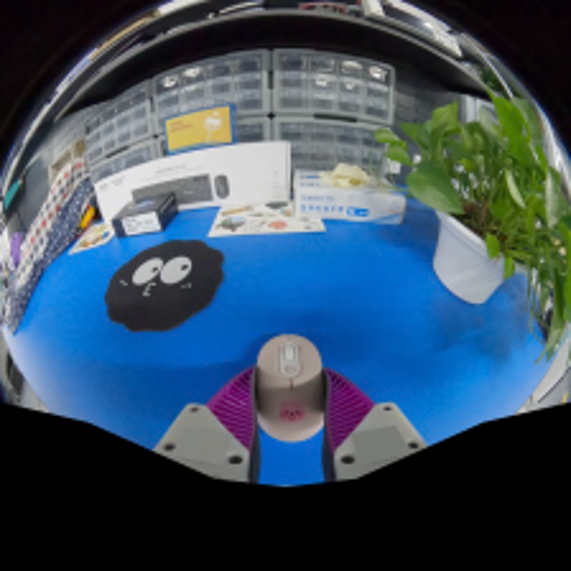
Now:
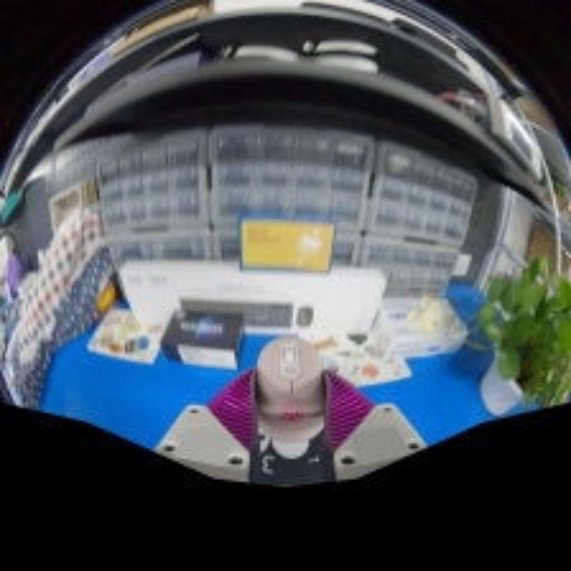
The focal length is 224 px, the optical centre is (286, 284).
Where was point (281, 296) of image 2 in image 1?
[199, 170]
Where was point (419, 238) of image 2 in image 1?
[333, 115]
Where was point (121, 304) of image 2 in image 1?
[97, 220]
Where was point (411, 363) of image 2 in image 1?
[329, 222]
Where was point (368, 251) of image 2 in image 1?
[278, 128]
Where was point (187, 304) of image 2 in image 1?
[136, 194]
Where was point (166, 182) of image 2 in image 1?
[127, 117]
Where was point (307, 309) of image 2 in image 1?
[221, 177]
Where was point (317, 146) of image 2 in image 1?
[222, 65]
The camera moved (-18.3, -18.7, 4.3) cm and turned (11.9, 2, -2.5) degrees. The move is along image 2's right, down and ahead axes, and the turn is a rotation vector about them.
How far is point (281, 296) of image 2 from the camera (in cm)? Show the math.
In image 1: (199, 170)
Lens distortion: too large to triangulate
Depth ~ 40.0 cm
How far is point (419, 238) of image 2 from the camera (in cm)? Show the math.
In image 1: (333, 115)
Lens distortion: too large to triangulate
Depth ~ 41.3 cm
